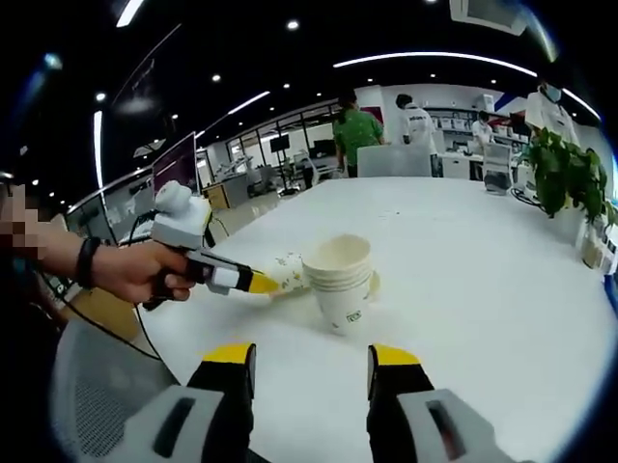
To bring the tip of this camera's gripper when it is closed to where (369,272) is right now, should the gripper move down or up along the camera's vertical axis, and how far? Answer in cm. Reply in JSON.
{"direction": "up", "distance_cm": 2.8}

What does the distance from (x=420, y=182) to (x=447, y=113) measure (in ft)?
12.32

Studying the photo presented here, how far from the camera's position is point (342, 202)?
728mm

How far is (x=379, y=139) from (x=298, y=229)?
1.48m

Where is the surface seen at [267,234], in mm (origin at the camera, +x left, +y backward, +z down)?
(127, -588, -33)

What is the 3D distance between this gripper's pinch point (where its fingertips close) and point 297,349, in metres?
0.13

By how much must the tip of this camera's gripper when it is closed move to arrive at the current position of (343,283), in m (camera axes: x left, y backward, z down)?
(-0.019, -0.061, -0.020)

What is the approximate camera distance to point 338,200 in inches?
29.84

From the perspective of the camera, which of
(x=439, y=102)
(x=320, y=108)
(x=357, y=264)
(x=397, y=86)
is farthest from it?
(x=320, y=108)

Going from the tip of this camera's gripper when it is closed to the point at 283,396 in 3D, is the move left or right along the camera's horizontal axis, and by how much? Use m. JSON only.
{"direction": "left", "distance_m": 0.041}

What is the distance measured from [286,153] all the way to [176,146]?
4.34 m

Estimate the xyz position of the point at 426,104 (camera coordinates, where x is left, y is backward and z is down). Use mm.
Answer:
(-2315, -2815, -2843)

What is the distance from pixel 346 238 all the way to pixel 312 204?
1.834ft

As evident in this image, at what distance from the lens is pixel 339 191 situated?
2.885 feet

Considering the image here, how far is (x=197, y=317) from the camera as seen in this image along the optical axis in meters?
0.31

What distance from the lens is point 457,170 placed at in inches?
75.99

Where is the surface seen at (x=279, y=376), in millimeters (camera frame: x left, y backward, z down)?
(36, -195, 150)

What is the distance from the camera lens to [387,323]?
233mm

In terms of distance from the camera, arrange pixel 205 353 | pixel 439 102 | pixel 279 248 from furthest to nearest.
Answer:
pixel 439 102
pixel 279 248
pixel 205 353

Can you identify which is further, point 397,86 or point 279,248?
point 397,86

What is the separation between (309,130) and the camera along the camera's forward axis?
4.17 metres

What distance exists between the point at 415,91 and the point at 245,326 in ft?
15.35

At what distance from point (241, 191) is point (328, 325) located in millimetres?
4648

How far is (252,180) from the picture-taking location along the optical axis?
4.61 meters

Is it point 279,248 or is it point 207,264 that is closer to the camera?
point 207,264

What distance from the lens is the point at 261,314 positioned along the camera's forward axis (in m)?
0.29
